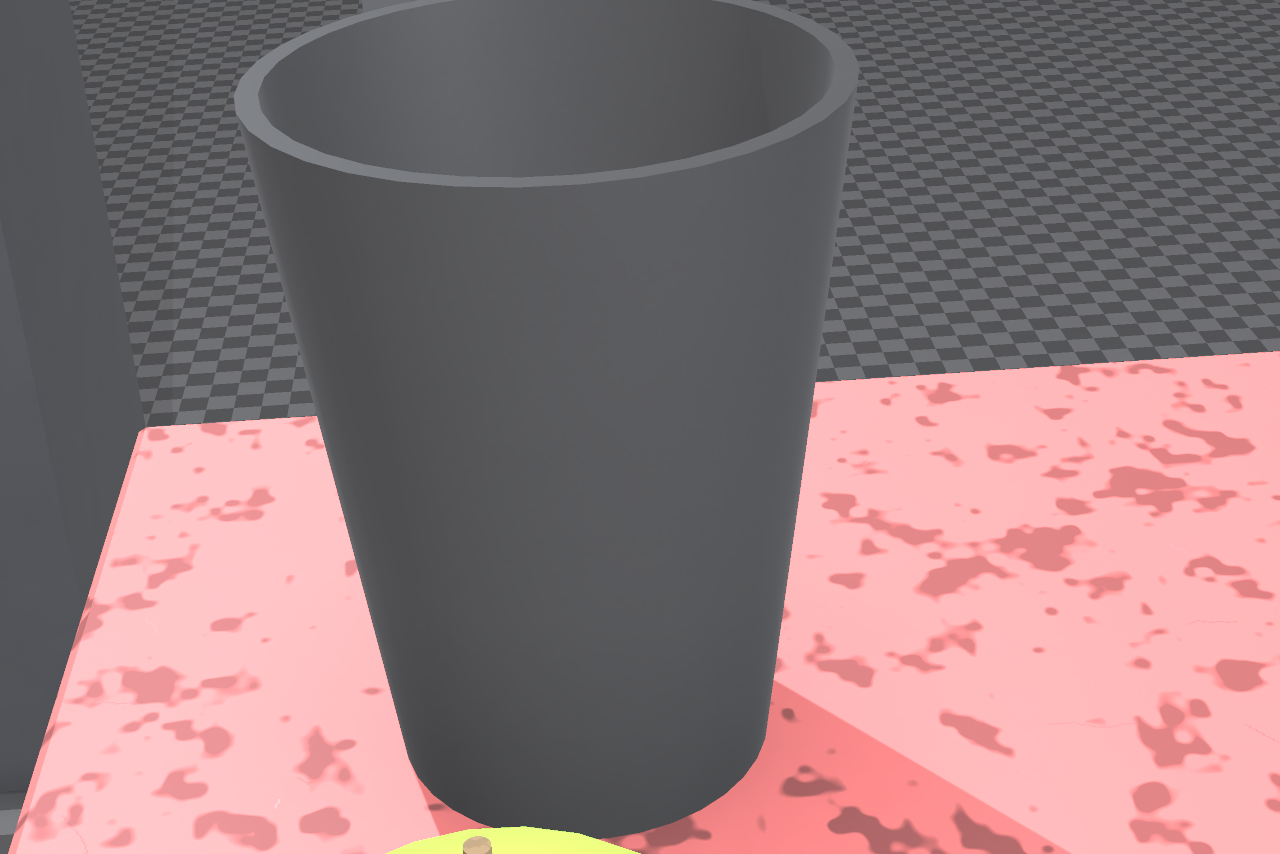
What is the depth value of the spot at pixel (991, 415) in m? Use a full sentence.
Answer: The distance between the lens and the spot at pixel (991, 415) is 0.376 m.
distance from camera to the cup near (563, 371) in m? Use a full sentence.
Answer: From the viewpoint of this photo, the cup near (563, 371) is 0.226 m away.
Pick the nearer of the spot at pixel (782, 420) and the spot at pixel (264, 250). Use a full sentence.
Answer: Comparing the spot at pixel (782, 420) with the spot at pixel (264, 250), the nearer to the camera is the spot at pixel (782, 420).
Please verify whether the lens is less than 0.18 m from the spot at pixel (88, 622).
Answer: No.
